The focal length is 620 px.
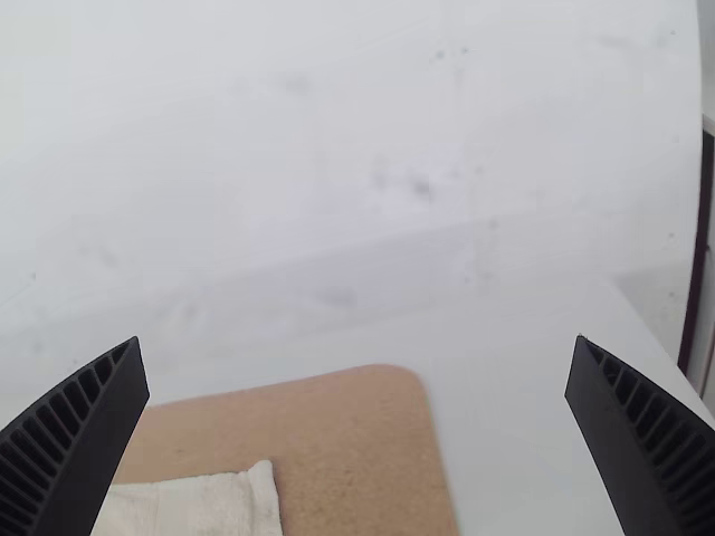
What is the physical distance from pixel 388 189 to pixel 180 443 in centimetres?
39.1

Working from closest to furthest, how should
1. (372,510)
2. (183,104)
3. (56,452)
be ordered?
(56,452), (372,510), (183,104)

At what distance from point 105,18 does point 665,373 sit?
62.6 cm

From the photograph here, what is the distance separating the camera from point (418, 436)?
1.256 feet

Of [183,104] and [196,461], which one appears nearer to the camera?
[196,461]

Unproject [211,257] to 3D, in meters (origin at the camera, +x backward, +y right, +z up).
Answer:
(-0.708, -0.181, 0.028)

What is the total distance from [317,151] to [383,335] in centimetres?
26.3

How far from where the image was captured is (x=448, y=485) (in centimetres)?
34.4

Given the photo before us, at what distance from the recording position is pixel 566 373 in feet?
1.325

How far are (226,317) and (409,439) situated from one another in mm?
422

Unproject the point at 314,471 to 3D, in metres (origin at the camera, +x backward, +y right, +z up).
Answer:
(-0.374, -0.032, -0.121)

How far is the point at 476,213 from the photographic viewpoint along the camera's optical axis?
0.724m

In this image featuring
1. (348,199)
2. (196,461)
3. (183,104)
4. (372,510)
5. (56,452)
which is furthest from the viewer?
(348,199)

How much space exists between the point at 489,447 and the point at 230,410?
0.631 feet

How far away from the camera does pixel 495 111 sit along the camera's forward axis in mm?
664

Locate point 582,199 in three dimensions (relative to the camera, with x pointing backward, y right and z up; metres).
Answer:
(-0.731, 0.274, 0.104)

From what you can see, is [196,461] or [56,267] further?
[56,267]

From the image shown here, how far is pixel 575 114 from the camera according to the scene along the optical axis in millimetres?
674

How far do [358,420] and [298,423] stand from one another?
4.2 cm

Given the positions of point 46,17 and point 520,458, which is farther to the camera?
point 46,17

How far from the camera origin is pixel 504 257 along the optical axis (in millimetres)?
757

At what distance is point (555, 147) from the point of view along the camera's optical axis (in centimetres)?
69.3

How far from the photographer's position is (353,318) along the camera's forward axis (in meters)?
0.773
